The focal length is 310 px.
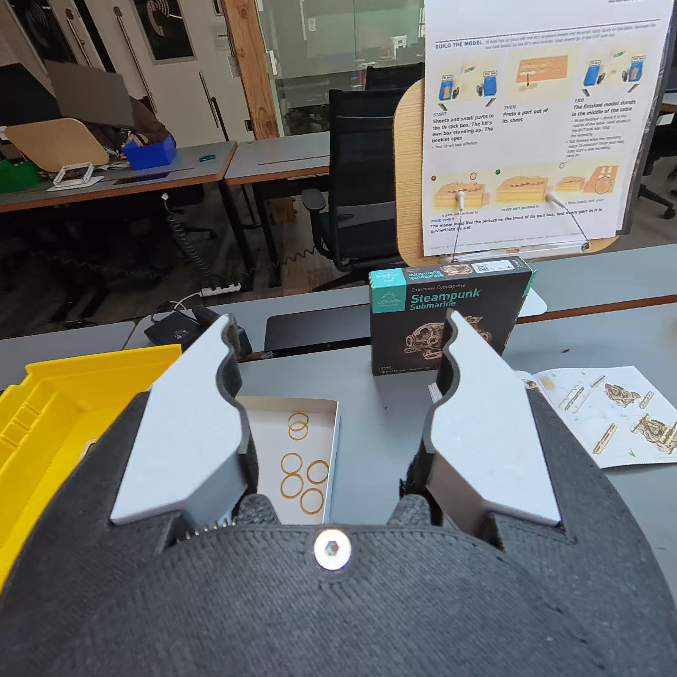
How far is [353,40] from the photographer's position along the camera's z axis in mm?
3230

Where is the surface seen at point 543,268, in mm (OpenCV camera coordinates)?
(435, -148, 642)

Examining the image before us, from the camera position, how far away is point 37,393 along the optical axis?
1.386ft

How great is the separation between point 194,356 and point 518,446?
97 millimetres

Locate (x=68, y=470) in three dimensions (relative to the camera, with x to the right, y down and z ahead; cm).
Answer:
(-36.1, 17.6, 41.4)

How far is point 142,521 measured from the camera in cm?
5.9

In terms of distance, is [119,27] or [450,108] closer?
[450,108]

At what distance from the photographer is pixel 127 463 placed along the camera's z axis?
0.226 ft

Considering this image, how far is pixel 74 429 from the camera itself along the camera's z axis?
0.462 metres

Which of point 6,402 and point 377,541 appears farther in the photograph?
point 6,402

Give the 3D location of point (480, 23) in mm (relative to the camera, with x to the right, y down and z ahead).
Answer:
(164, -361, 346)

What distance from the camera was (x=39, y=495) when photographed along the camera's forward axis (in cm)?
39.3

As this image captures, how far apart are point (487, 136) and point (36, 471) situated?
0.728m

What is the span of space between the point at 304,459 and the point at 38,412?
36.7 centimetres

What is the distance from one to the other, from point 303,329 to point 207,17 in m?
4.364

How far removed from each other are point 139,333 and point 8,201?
1.522 m

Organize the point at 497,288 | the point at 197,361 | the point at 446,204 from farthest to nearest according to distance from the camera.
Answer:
the point at 446,204
the point at 497,288
the point at 197,361

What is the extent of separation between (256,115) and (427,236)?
239.0cm

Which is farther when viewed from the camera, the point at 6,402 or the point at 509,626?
the point at 6,402

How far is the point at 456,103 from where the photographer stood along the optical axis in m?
0.373

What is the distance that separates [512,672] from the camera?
0.126 ft

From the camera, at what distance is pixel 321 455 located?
39.6cm

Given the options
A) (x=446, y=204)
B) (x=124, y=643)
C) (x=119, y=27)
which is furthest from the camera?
(x=119, y=27)
